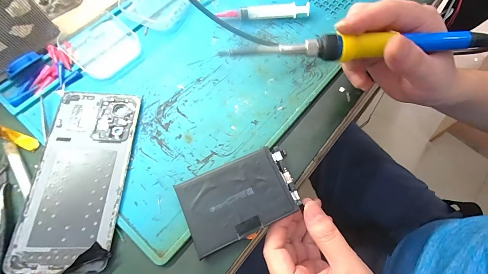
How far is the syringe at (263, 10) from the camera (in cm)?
29.9
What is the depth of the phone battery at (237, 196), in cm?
22.3
